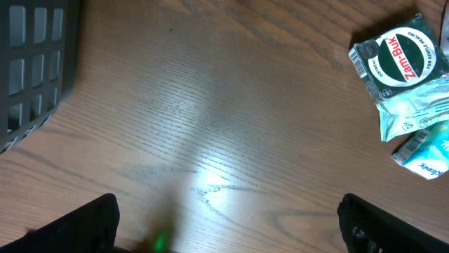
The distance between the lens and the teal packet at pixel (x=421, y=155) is 25.8 cm.
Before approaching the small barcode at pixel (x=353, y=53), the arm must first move 13.0 cm to the right and 3.8 cm up.
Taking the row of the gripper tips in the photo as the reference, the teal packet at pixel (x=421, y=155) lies above it.
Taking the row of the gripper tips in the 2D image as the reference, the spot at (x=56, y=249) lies below it.
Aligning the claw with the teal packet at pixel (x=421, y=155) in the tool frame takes 22.5 cm to the right and 7.1 cm down.
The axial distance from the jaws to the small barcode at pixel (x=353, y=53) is 16.9 cm.
